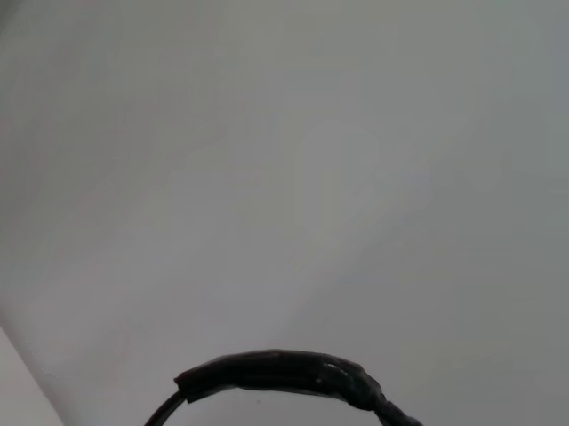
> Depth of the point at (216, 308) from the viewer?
The camera is 493 millimetres from the point at (216, 308).
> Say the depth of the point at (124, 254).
That's 550 millimetres.
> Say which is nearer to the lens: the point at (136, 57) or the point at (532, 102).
Looks like the point at (532, 102).
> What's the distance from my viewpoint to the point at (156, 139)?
The depth is 570 millimetres.
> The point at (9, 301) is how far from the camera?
Its depth is about 586 millimetres.
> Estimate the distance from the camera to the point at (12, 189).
616 millimetres or so.
